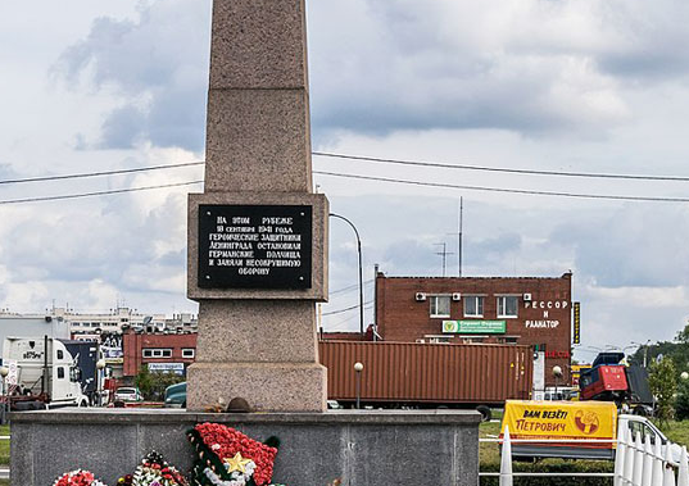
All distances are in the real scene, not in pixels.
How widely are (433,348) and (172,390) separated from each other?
9241mm

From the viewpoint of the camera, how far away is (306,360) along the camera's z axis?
15181mm

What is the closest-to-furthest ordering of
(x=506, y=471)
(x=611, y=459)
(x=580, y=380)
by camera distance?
1. (x=506, y=471)
2. (x=611, y=459)
3. (x=580, y=380)

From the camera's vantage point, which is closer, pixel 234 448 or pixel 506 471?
pixel 234 448

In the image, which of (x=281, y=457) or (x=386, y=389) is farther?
(x=386, y=389)

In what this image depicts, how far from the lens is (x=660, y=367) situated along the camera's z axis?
47502mm

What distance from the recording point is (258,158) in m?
15.1

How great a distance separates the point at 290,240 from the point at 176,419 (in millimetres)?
2050

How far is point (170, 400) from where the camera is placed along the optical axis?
44564 mm

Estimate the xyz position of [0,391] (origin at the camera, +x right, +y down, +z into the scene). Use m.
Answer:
(-14.54, 6.30, 66.39)

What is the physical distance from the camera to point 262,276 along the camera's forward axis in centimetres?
1509

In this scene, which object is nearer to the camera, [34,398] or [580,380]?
[34,398]

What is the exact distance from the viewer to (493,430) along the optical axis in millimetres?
44702

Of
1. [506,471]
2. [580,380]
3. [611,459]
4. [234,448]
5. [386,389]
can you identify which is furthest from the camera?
[580,380]

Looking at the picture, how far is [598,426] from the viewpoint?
29.6 m

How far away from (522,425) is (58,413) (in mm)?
16762

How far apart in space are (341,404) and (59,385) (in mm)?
11483

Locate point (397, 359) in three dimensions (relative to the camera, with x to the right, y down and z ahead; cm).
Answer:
(172, 384, 5216)

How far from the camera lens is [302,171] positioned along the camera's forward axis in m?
15.2

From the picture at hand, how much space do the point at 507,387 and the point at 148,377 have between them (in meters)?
21.6

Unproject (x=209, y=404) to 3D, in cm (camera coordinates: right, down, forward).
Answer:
(-128, 153, 1497)

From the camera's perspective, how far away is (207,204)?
1510 cm

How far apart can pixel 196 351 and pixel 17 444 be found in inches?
75.6
